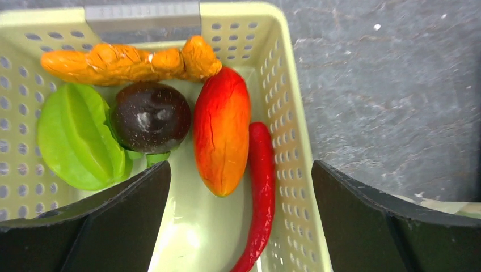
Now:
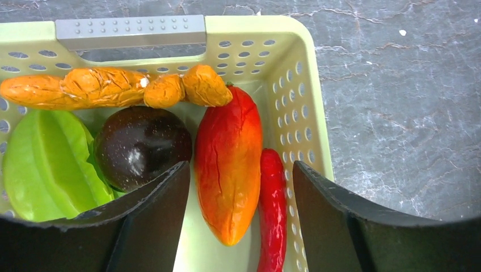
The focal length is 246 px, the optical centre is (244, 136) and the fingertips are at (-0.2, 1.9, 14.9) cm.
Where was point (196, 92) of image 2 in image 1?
[192, 59]
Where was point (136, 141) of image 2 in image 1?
[144, 102]
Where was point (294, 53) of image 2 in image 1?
[273, 34]
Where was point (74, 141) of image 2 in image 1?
[94, 109]
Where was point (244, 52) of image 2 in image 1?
[233, 36]
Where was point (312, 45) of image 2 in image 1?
[285, 24]
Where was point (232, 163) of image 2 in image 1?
[223, 124]
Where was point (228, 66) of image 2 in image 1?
[222, 49]
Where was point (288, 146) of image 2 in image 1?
[274, 116]
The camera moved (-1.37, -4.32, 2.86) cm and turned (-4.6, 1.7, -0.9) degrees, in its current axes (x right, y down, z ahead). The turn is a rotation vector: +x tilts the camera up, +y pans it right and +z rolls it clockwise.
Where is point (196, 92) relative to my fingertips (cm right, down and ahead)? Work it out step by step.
In image 1: (192, 59)
Lens distortion: small
Corrected for the turn = (192, 59) rotated by (4.6, -1.7, 0.9) degrees = (184, 35)
Disparity in y = 35 - 92 = -57 px
Pixels from centre = 35 - 136 = -101 px
Depth = (focal length * move down - pixels from centre * move ahead) / disparity = (246 * (-4.32) - (-101) * 2.86) / (-57) = (-1062.72 - (-288.86)) / (-57) = -773.86 / (-57) = 13.6 cm
Right of the camera = (x - centre x) * depth / focal length = (196 - 244) * 13.6 / 246 = -2.7 cm
Down from the camera = (y - centre y) * depth / focal length = (92 - 136) * 13.6 / 246 = -2.4 cm
From the fingertips = (right, down, depth) - fingertips = (-2.7, -2.4, 13.6) - (-0.2, 1.9, 14.9) = (-2.5, -4.3, -1.3) cm
Between the fingers? no
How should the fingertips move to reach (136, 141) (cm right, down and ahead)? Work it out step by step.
In image 1: (144, 102)
Lens distortion: small
Corrected for the turn = (144, 102) rotated by (4.6, -1.7, 0.9) degrees = (135, 79)
Disparity in y = 79 - 141 = -62 px
Pixels from centre = 79 - 136 = -57 px
Depth = (focal length * move down - pixels from centre * move ahead) / disparity = (246 * (-4.32) - (-57) * 2.86) / (-62) = (-1062.72 - (-163.02)) / (-62) = -899.7 / (-62) = 14.5 cm
Right of the camera = (x - centre x) * depth / focal length = (136 - 244) * 14.5 / 246 = -6.4 cm
Down from the camera = (y - centre y) * depth / focal length = (141 - 136) * 14.5 / 246 = 0.3 cm
From the fingertips = (right, down, depth) - fingertips = (-6.4, 0.3, 14.5) - (-0.2, 1.9, 14.9) = (-6.2, -1.6, -0.4) cm
Between the fingers? no
